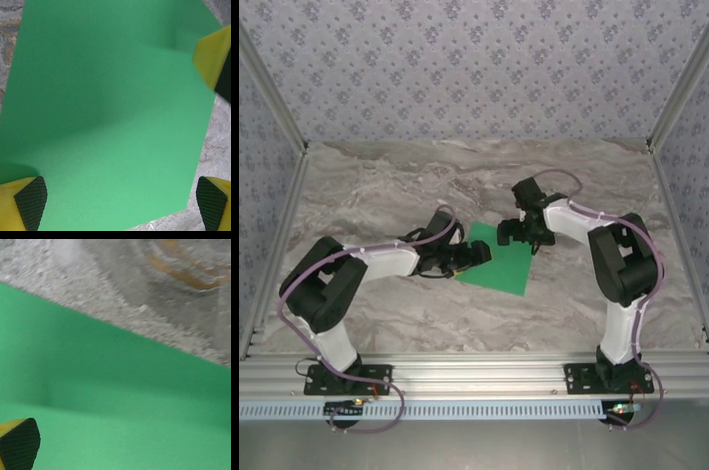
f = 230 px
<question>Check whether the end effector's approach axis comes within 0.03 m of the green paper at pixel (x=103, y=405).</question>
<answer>yep</answer>
